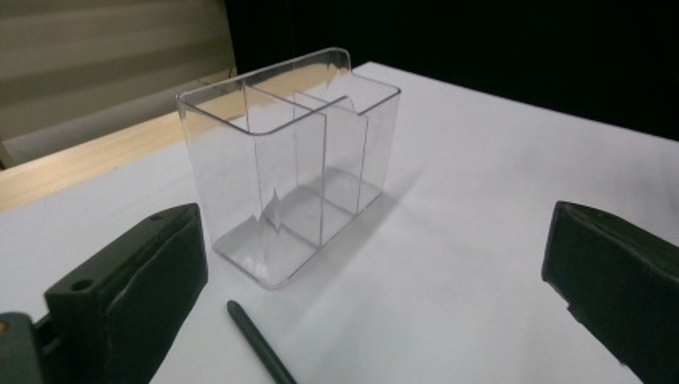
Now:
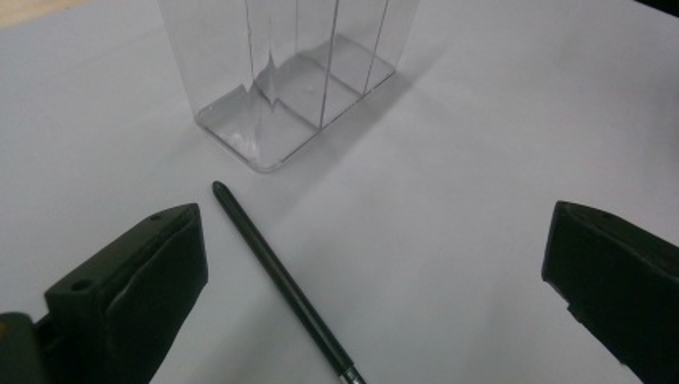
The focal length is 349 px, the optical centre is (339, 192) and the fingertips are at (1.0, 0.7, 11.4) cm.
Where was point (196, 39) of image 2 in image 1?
[217, 183]
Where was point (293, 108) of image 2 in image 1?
[296, 231]
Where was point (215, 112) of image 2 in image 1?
[230, 240]
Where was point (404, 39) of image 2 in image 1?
[386, 166]
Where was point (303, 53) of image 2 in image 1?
[303, 185]
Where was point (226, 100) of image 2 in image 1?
[239, 229]
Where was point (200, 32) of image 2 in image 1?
[221, 178]
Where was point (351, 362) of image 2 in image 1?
out of view
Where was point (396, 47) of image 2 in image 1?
[380, 172]
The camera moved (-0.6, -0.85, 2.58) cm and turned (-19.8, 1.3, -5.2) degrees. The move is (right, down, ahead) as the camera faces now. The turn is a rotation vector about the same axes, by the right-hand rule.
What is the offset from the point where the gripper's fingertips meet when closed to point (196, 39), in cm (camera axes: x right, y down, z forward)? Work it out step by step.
Same point in image 1: (217, 183)
Lens distortion: small
With the camera's turn undone = (217, 183) rotated by (19.8, -1.3, 5.2) degrees = (205, 43)
Disparity in x = 205 - 196 = 9 px, too small to triangulate
Depth ≈ 13.8 cm
Right of the camera = (x - centre x) · depth / focal length = (196 - 339) · 13.8 / 349 = -5.7 cm
Down from the camera = (y - centre y) · depth / focal length = (39 - 192) · 13.8 / 349 = -6.0 cm
Offset = (right, down, depth) - fingertips = (-5.7, -6.0, 13.8) - (1.0, 0.7, 11.4) = (-6.7, -6.7, 2.4) cm
Between the fingers? no
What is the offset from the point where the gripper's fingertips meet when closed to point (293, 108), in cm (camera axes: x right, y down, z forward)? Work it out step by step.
Same point in image 1: (296, 231)
Lens distortion: small
With the camera's turn undone = (296, 231) rotated by (19.8, -1.3, 5.2) degrees = (289, 104)
Disparity in x = 289 - 293 = -4 px, too small to triangulate
Depth ≈ 16.0 cm
Right of the camera = (x - centre x) · depth / focal length = (293 - 339) · 16.0 / 349 = -2.1 cm
Down from the camera = (y - centre y) · depth / focal length = (108 - 192) · 16.0 / 349 = -3.9 cm
Offset = (right, down, depth) - fingertips = (-2.1, -3.9, 16.0) - (1.0, 0.7, 11.4) = (-3.1, -4.6, 4.6) cm
Between the fingers? no
